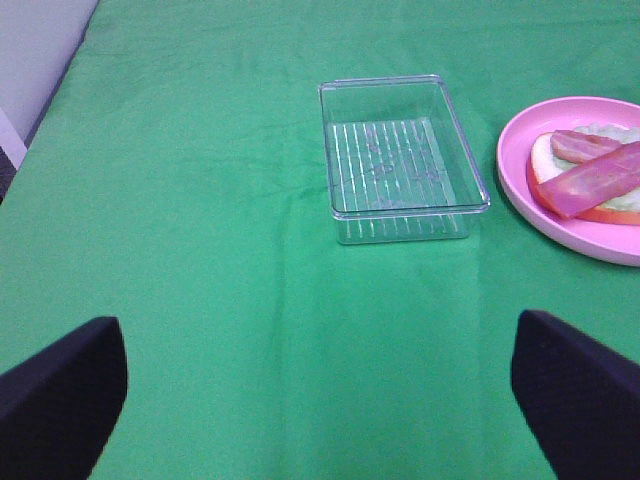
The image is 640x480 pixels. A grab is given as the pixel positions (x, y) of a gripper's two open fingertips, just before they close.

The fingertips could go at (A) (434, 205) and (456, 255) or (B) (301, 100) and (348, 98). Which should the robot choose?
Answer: A

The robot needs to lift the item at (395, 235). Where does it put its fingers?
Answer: [[428, 155], [479, 151]]

